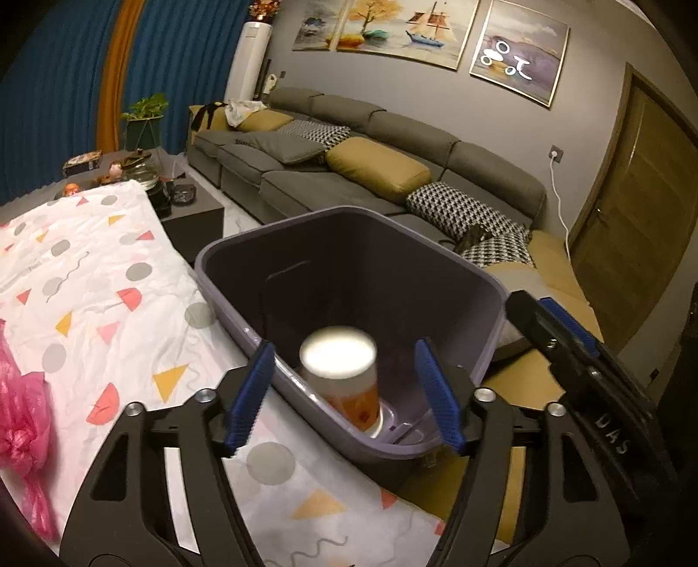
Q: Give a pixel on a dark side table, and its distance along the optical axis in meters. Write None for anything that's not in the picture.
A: (188,209), 0.79 m
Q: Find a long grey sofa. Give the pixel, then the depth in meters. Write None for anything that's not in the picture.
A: (349,183), 1.52 m
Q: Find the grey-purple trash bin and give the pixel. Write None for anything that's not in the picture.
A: (458,279)
